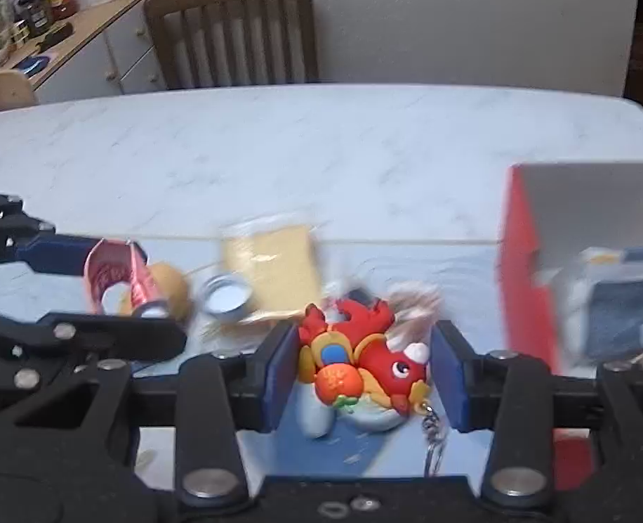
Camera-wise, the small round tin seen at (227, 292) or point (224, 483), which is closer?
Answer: Point (224, 483).
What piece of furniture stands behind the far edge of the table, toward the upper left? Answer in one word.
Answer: Chair
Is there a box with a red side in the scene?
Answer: Yes, there is a box with a red side on the table.
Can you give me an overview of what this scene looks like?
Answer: Black gripper parts with dark blue pads surround a colorful red and yellow toy with a metal chain, above a white marbled table. Other small items lie nearby, including a round silvery container and a tan item in clear wrapping, with an open red and grey box to the right. A wooden chair and a counter with drawers are in the background.
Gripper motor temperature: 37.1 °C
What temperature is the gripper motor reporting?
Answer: The gripper motor is reporting 37.1 °C.
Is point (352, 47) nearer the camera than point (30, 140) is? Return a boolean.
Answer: False
